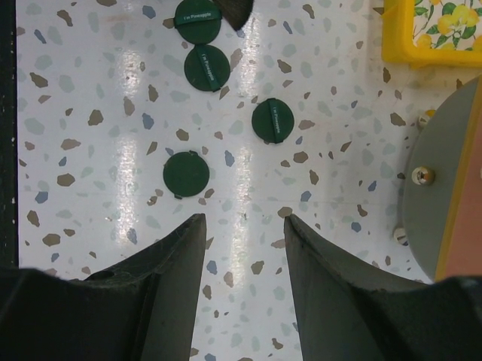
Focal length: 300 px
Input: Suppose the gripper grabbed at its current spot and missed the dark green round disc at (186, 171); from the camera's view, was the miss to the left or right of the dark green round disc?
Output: right
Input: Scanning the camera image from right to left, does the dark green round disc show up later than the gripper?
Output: yes
